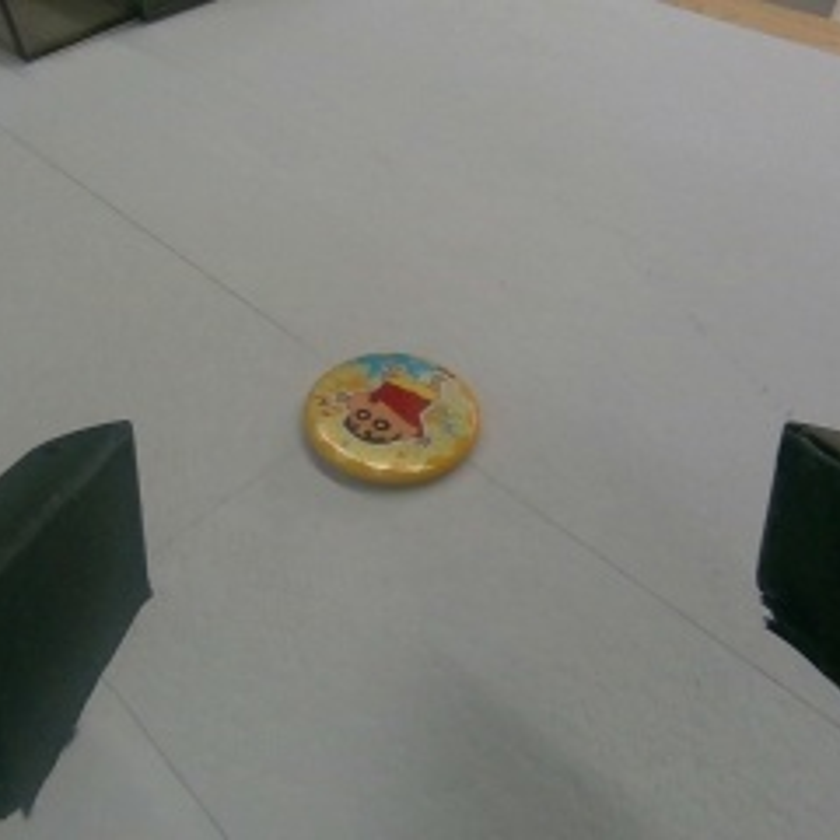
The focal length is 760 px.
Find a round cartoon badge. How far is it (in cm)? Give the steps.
Position in the image: (393, 407)
Edge pixels: (306, 418), (477, 418)
Apparent span = 477 - 306 = 171 px
True span ≈ 4.3 cm
Distance = focal length · true span / apparent span = 760 · 4.3 / 171 = 19.1 cm
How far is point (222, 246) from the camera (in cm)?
25.0
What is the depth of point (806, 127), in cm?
30.0
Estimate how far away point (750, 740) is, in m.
0.144
